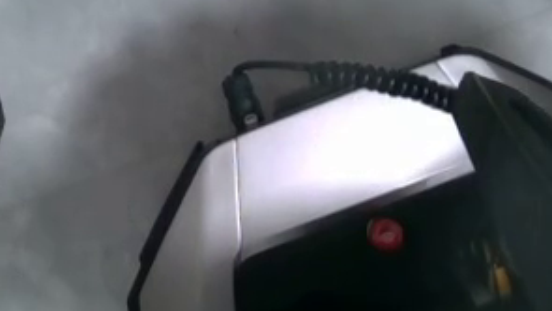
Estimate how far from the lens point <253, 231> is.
~0.503 m
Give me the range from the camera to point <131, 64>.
~0.707 m
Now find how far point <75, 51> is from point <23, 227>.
~0.217 m
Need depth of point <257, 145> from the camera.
~0.496 m
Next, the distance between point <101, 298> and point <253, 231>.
~0.303 m
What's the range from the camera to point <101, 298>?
~0.714 m
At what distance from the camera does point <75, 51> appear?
~0.694 m
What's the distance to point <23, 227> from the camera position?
~0.692 m
